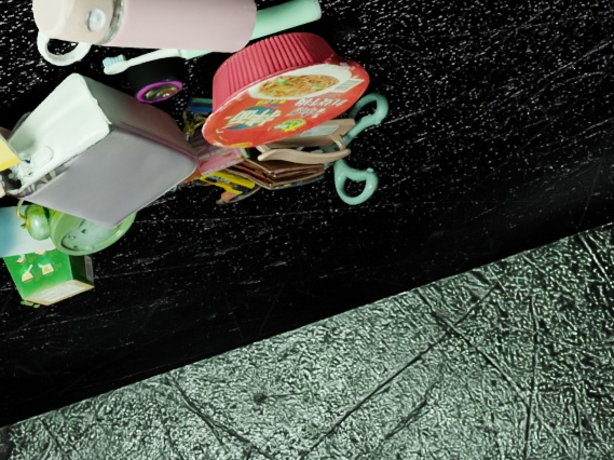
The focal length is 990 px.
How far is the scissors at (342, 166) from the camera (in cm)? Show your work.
Opposite edges: (368, 93), (352, 206)
True span parallel to the image plane ≈ 14.9 cm
Span in pixels = √((368 - 352)² + (206 - 93)²) = 114 px
Distance = focal length · true span / span in pixels = 990 · 14.9 / 114 = 129.4 cm
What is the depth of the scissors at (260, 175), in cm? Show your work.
Opposite edges: (198, 170), (321, 178)
True span parallel to the image plane ≈ 18.0 cm
Span in pixels = √((321 - 198)² + (178 - 170)²) = 123 px
Distance = focal length · true span / span in pixels = 990 · 18.0 / 123 = 144.9 cm
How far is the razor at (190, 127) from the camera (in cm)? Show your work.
Opposite edges: (206, 98), (193, 174)
True span parallel to the image plane ≈ 9.3 cm
Span in pixels = √((206 - 193)² + (174 - 98)²) = 77 px
Distance = focal length · true span / span in pixels = 990 · 9.3 / 77 = 119.6 cm
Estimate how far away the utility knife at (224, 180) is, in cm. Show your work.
Opposite edges: (202, 175), (258, 188)
True span parallel to the image plane ≈ 8.1 cm
Span in pixels = √((258 - 202)² + (188 - 175)²) = 57 px
Distance = focal length · true span / span in pixels = 990 · 8.1 / 57 = 140.7 cm
